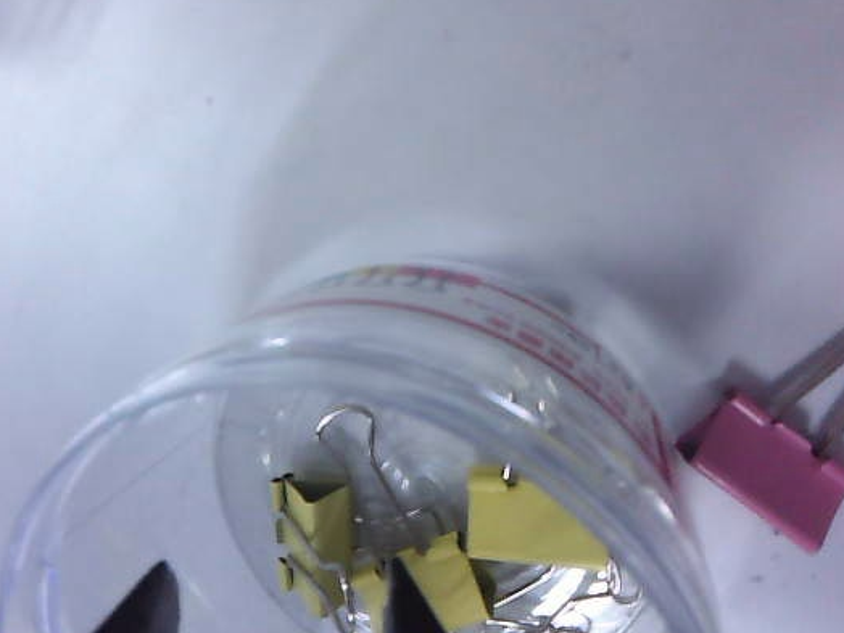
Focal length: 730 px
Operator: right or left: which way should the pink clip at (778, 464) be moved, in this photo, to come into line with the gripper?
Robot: Left
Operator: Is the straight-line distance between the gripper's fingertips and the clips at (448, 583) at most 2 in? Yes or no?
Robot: No
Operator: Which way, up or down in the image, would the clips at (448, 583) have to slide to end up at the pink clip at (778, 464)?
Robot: Up
